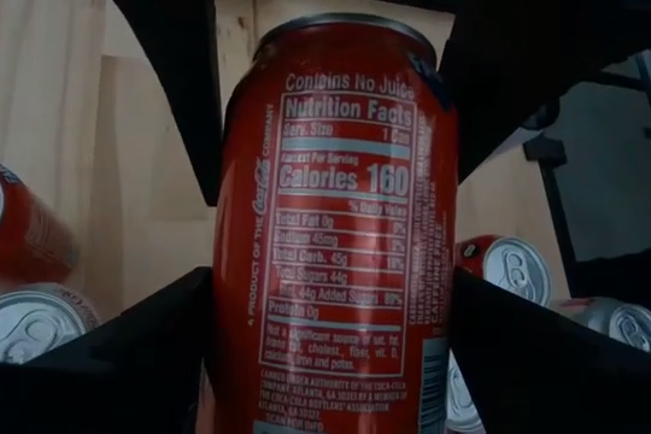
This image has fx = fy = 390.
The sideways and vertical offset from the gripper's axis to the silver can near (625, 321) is 227 mm to the right and 106 mm down.
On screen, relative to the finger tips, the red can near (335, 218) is higher.
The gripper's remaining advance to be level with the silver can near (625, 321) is 139 mm.
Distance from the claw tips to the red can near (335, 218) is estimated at 38 mm.
